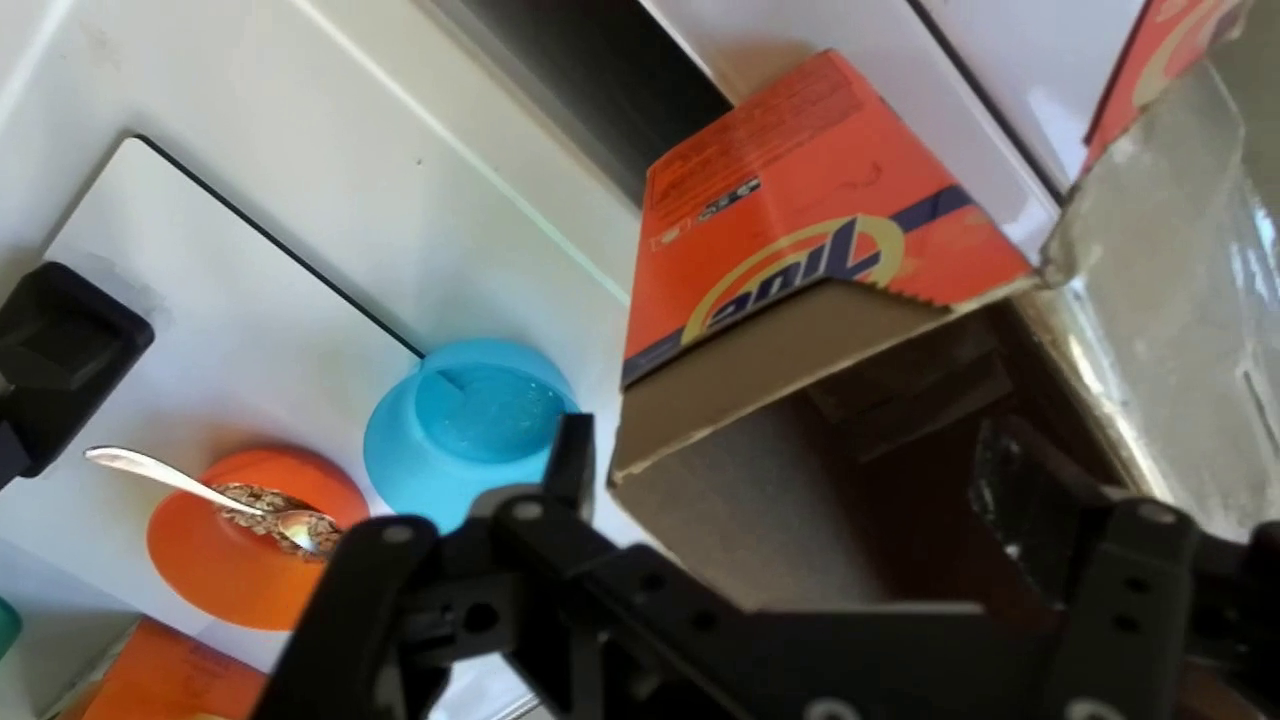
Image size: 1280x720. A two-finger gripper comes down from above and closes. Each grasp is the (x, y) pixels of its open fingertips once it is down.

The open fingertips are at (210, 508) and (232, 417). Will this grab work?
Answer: Yes

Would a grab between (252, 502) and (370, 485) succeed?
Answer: Yes

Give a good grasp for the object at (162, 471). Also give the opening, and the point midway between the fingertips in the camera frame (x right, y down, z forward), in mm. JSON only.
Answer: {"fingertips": [[241, 493], [301, 444]], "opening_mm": 55, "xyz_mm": [-211, 60, 413]}

